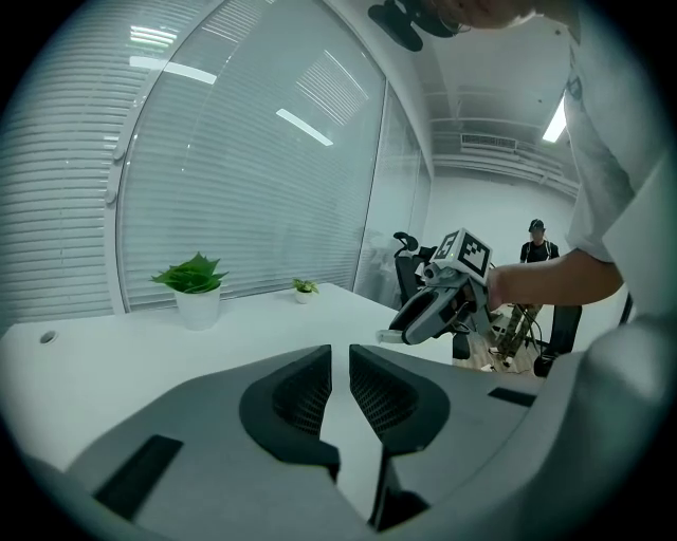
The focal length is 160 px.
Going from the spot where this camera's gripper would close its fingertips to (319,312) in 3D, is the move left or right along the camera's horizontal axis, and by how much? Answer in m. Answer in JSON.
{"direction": "left", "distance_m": 0.071}

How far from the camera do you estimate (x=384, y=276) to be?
59.91 inches

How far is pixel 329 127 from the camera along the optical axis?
0.588m

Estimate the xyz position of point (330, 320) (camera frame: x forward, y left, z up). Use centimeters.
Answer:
(47.6, 2.7, -15.7)

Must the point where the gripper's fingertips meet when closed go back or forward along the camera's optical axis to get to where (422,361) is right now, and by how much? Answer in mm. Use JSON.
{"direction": "back", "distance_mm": 40}

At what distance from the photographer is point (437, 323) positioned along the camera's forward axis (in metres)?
0.195

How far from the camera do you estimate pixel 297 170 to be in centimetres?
55.1

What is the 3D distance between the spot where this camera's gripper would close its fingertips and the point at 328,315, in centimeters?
40.6

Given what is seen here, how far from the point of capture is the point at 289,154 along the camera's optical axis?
502 millimetres

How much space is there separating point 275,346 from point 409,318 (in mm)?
288

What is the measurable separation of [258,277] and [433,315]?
0.556 meters

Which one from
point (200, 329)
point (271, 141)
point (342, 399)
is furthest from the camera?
point (271, 141)

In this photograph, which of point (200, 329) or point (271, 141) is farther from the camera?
point (271, 141)

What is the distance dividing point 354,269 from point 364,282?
19.3cm

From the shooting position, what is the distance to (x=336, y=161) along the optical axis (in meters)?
0.688

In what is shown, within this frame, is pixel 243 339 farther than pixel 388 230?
No

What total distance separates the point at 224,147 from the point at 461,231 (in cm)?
61.2

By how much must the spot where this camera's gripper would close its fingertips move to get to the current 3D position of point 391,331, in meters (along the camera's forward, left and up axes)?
(0.117, -0.072, -0.040)

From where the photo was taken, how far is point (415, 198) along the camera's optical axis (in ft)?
5.887

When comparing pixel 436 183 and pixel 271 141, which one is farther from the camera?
pixel 436 183

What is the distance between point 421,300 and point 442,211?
2953 millimetres

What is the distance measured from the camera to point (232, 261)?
1.521ft

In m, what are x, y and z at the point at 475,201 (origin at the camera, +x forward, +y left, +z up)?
(2.147, -2.347, 1.182)

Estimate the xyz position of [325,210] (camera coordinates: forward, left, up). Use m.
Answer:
(0.724, 0.066, 0.277)

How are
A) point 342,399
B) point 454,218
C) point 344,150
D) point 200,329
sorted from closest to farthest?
point 342,399 → point 200,329 → point 344,150 → point 454,218

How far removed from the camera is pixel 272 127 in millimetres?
417

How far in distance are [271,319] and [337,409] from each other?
0.290 metres
